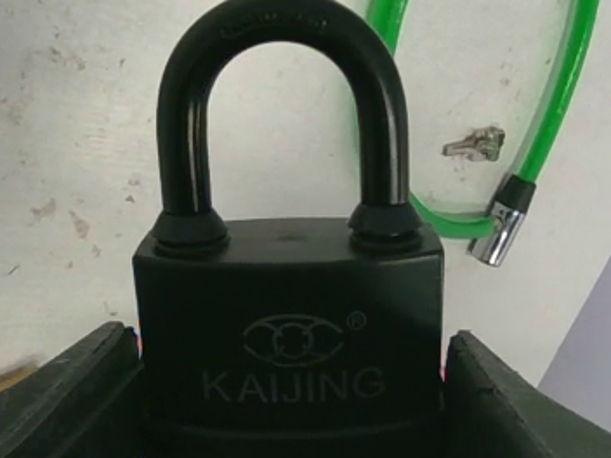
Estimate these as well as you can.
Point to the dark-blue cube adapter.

not in the image

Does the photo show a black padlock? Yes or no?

yes

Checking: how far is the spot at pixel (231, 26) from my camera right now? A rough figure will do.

about 0.12 meters

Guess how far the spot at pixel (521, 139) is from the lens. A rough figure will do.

about 0.47 meters

